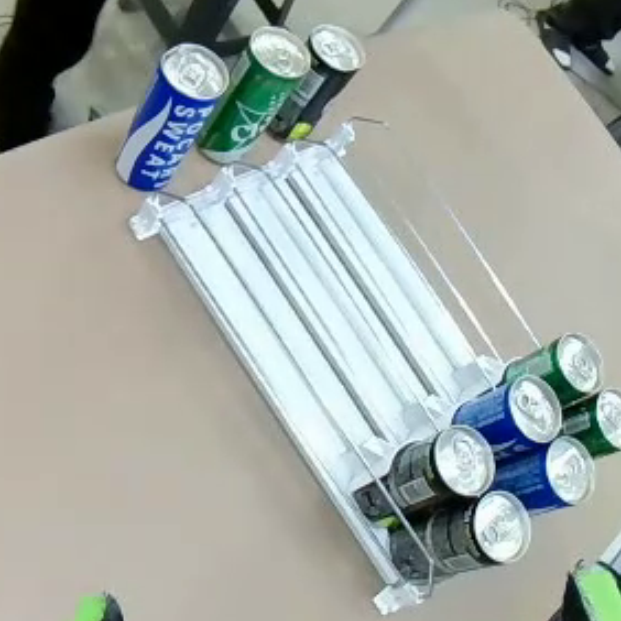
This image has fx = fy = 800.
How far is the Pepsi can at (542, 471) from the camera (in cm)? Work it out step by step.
True size ≈ 4.4 cm
Edge pixels: (534, 452), (557, 507)
Size in pixels = sqrt((557 - 534)^2 + (507 - 452)^2) = 60 px
Distance = focal length * true size / size in pixels = 800 * 4.4 / 60 = 58.7 cm
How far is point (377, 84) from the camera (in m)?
0.82
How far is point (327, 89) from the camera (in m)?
0.66
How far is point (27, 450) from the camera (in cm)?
54.0
